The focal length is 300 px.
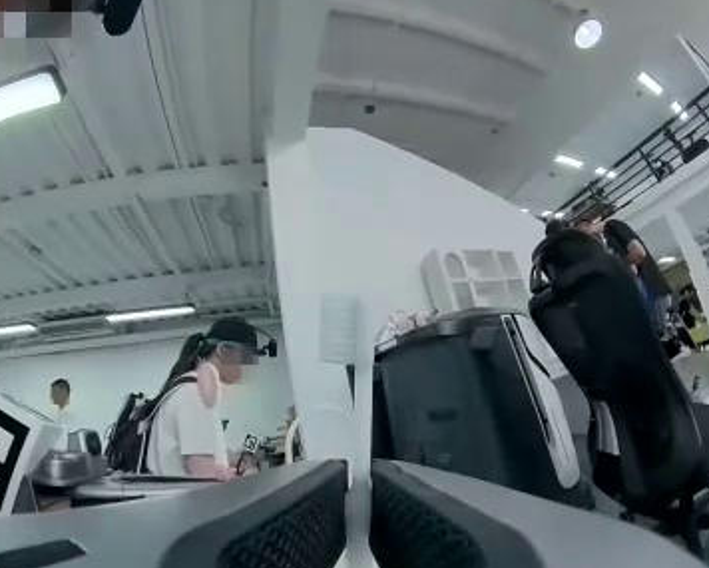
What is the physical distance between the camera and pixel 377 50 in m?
4.599

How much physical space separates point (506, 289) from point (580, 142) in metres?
5.634

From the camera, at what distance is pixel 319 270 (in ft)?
4.901

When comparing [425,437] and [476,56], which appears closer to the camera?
[425,437]

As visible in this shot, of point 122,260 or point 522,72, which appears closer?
point 122,260

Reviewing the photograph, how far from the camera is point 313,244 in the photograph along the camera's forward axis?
1.546m

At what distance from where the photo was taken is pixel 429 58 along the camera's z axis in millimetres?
4854

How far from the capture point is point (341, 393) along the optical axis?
1.261 m

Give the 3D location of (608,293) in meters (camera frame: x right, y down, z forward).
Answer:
(0.608, 0.010, 0.597)

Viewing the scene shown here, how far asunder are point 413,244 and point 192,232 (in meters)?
2.208

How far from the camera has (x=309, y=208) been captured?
163.6cm

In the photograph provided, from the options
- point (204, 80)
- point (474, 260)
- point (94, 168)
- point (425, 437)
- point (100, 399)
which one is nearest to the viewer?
point (425, 437)

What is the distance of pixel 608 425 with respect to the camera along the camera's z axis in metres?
0.637

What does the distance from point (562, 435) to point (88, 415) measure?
580.7cm

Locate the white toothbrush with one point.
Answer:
(351, 501)

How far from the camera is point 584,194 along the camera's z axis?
5485 mm

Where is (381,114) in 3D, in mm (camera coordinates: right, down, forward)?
(537, -3444, 5763)

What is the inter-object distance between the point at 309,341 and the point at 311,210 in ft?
2.408
